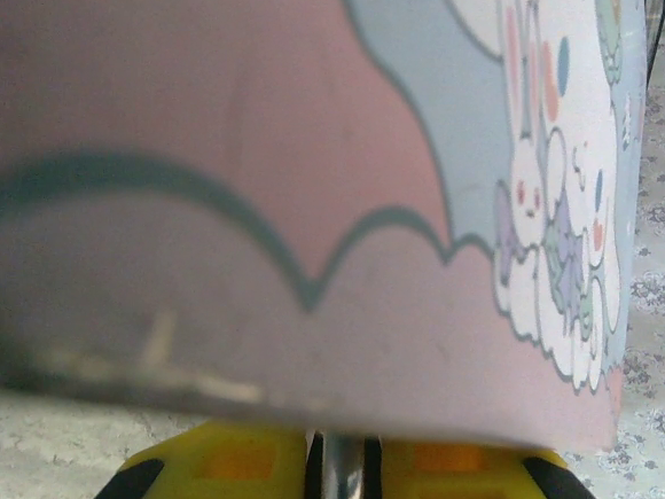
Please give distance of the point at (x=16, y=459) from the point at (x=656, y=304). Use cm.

It's about 76.6 cm.

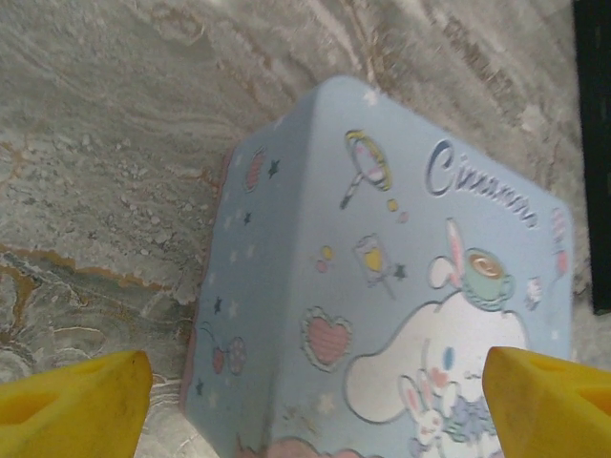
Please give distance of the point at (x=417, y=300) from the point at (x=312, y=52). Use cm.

It's about 14.7 cm.

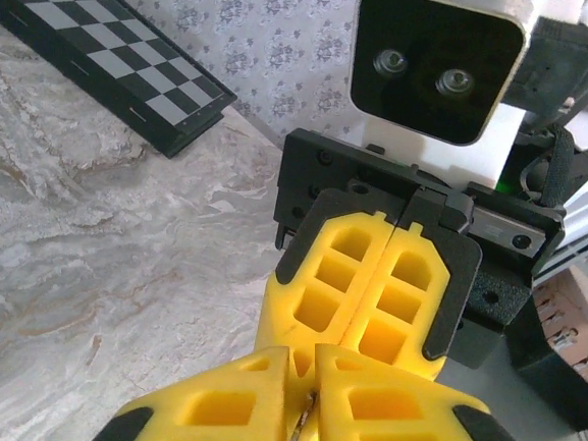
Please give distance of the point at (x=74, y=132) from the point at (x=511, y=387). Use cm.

It's about 72.9 cm.

